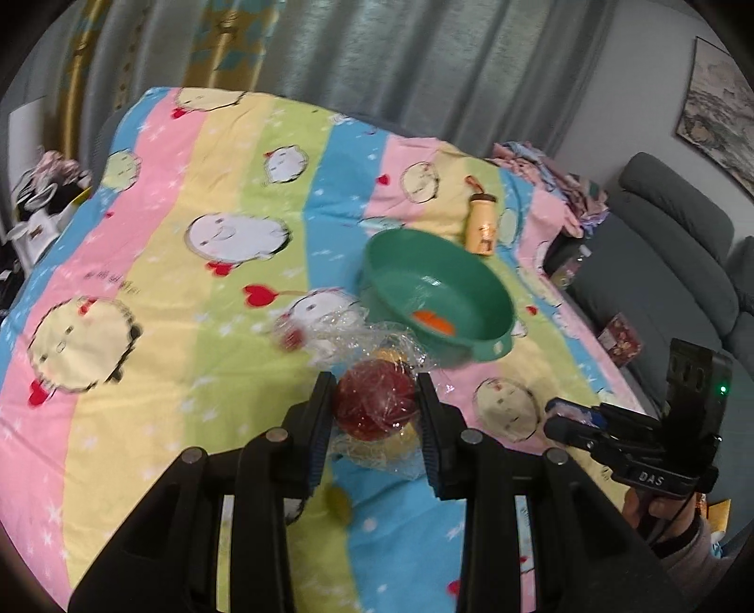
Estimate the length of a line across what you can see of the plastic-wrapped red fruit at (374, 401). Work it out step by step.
True span ≈ 3.1 cm
Opposite edges: (370, 359), (379, 440)
Span in the image = √((379 - 370)² + (440 - 359)²) = 81 px
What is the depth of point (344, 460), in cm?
21.7
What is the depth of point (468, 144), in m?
1.05
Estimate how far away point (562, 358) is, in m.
0.45
